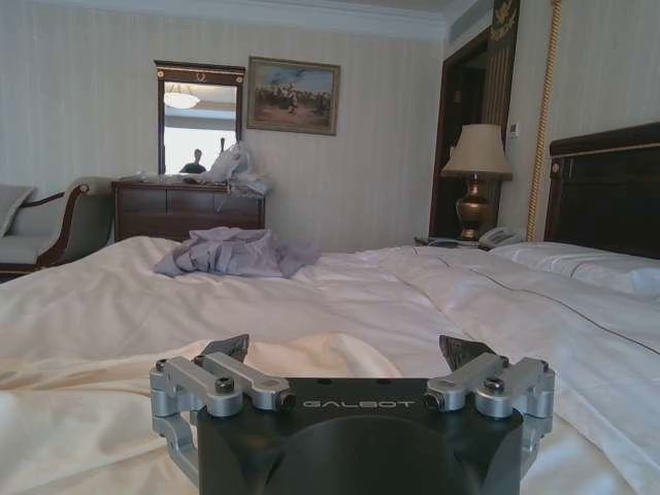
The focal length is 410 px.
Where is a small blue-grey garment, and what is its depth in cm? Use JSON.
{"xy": [223, 250], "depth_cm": 121.8}
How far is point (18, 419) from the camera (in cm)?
39.1
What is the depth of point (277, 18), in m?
3.46
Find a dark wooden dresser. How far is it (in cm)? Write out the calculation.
Location: (166, 210)
Edges: (116, 210), (264, 210)
Size in pixels = 264 - 116 = 148 px
Physical size ≈ 112.2 cm
Depth = focal length · physical size / size in pixels = 410 · 112.2 / 148 = 310.8 cm
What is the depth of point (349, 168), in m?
3.72
